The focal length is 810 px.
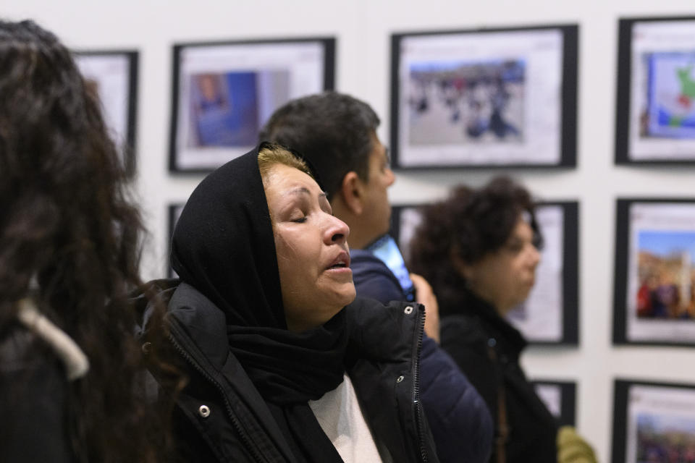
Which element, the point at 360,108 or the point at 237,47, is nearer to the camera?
the point at 360,108

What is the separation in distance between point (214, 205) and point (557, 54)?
215 centimetres

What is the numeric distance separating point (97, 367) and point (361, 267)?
1.07m

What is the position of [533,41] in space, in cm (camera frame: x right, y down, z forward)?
(76, -78, 333)

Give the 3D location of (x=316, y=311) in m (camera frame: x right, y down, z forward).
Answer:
(-0.06, 0.16, 1.67)

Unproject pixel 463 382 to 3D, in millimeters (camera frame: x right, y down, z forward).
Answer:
(294, 381, 2055)

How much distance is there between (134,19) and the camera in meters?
3.67

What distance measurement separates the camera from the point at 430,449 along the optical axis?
66.0 inches

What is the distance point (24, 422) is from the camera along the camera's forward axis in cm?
94

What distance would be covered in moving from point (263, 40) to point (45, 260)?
104 inches

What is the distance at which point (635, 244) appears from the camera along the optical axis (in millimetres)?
3275

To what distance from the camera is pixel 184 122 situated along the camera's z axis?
3.60m

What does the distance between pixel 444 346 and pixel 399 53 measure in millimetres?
1341

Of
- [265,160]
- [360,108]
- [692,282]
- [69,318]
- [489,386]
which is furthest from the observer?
[692,282]

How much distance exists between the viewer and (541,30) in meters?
3.32

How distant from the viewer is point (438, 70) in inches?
134

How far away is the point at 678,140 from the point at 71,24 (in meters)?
2.68

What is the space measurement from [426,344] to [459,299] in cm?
93

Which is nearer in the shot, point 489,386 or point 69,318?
point 69,318

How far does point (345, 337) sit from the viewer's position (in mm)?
1717

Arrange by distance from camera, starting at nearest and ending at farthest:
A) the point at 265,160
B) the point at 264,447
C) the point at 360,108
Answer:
the point at 264,447 < the point at 265,160 < the point at 360,108

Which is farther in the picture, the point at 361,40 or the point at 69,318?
the point at 361,40

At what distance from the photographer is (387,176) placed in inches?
90.1
